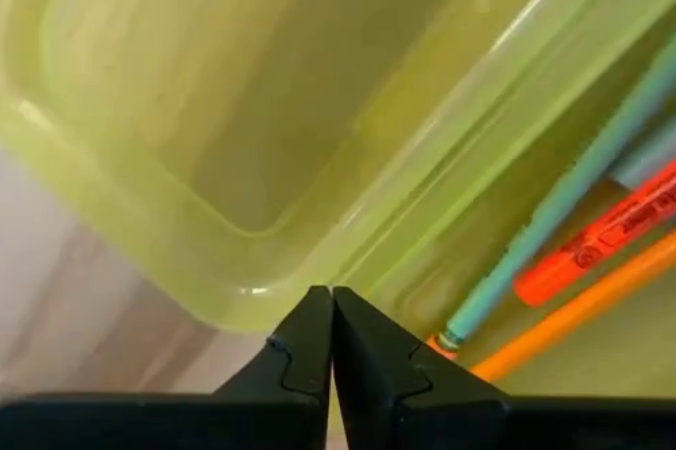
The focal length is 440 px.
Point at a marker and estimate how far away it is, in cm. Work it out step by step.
Location: (620, 221)
Opposite edges: (618, 204), (641, 234)
Apparent span = sqrt((641 - 618)^2 + (234 - 204)^2) = 38 px
Physical span ≈ 1.0 cm
Distance from the camera = focal length * physical span / apparent span = 440 * 1.0 / 38 = 11.6 cm
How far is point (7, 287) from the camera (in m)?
0.19
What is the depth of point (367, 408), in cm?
7.3
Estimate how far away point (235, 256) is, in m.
0.16
